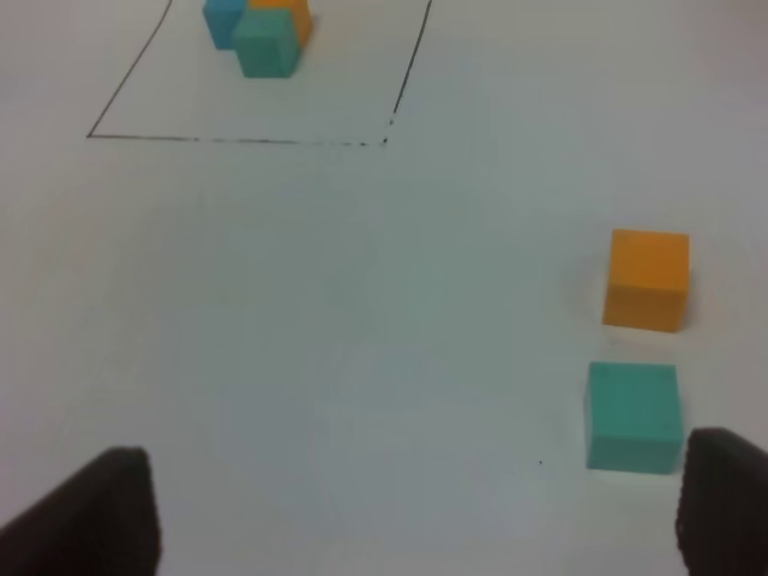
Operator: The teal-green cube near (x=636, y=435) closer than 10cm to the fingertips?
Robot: no
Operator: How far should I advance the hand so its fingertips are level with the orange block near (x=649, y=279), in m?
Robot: 0.257m
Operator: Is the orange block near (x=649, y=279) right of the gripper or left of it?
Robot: right
